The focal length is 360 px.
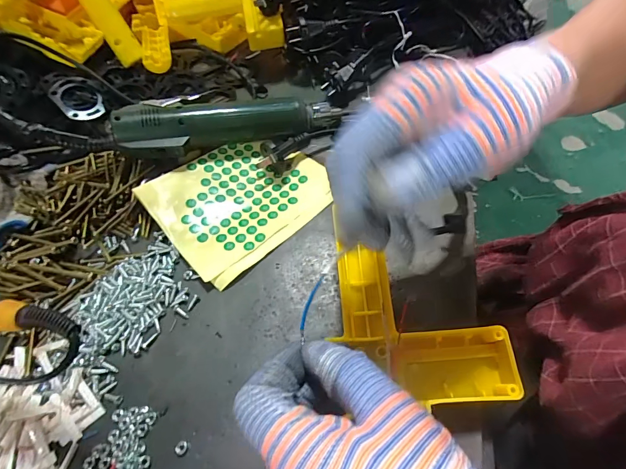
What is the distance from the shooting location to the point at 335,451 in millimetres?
135

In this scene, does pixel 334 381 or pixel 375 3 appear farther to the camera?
pixel 375 3

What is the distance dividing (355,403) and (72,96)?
18.54 inches

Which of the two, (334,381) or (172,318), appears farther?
(172,318)

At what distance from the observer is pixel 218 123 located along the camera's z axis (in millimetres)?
344

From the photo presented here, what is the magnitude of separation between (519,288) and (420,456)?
0.236 metres

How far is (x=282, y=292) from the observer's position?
0.286m

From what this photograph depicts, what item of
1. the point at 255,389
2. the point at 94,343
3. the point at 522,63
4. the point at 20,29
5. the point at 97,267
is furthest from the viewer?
the point at 20,29

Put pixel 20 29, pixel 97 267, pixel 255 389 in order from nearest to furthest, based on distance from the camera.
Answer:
1. pixel 255 389
2. pixel 97 267
3. pixel 20 29

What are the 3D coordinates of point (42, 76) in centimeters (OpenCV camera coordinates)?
(-31.7, -18.5, 41.8)

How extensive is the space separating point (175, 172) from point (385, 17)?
0.309 meters

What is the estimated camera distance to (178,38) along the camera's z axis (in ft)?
1.677

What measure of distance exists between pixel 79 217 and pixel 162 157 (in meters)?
0.090

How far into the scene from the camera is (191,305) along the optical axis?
0.283 m

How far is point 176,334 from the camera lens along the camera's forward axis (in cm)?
27.1

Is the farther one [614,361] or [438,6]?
[438,6]

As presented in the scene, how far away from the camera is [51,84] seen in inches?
16.57

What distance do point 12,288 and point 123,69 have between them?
30.1 centimetres

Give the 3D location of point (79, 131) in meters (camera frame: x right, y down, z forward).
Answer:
(-0.268, -0.118, 0.411)

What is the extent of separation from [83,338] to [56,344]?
1.8cm

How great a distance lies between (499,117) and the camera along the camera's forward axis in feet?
0.527

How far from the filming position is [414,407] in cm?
14.8

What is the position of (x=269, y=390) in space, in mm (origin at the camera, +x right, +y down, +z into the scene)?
(-19, 70, 160)
